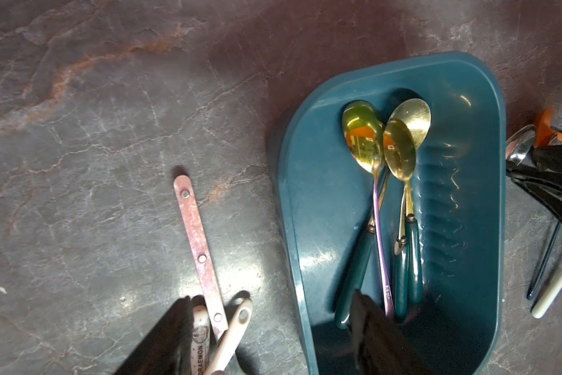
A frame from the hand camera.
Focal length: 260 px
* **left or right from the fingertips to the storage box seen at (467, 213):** right
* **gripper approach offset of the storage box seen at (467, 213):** 11.2cm
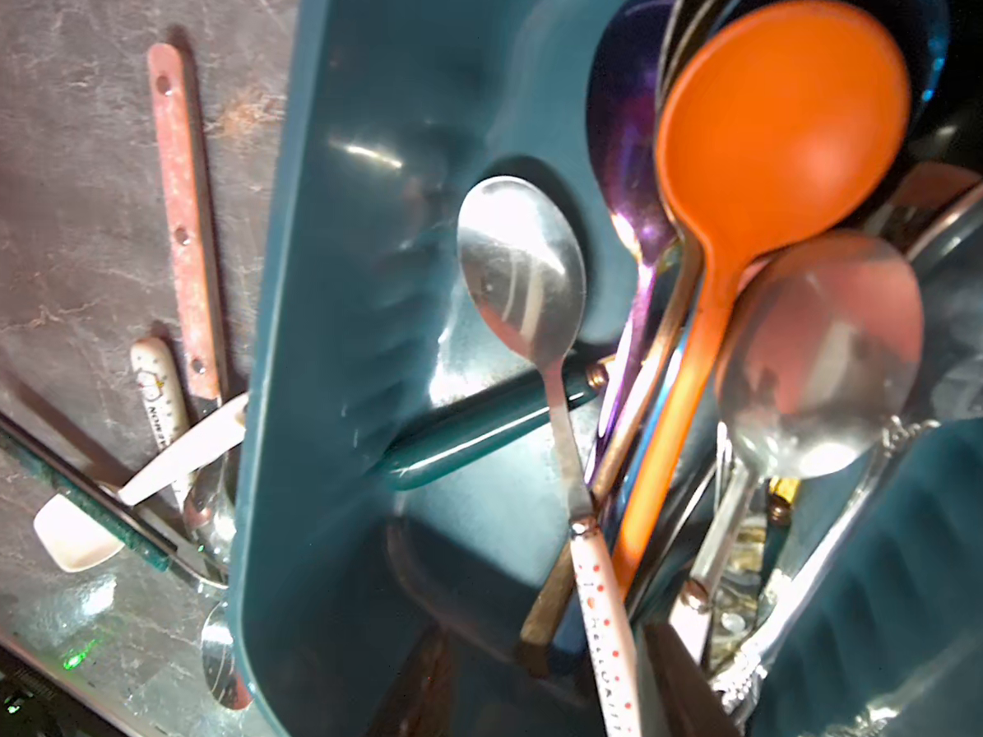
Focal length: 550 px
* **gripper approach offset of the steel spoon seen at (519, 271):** 8.6cm
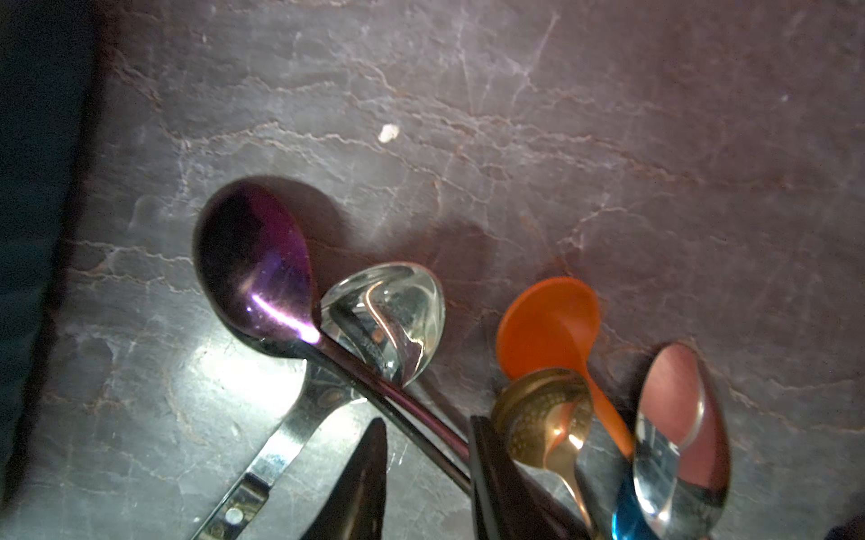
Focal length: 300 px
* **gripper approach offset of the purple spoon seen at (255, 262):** 2.2cm
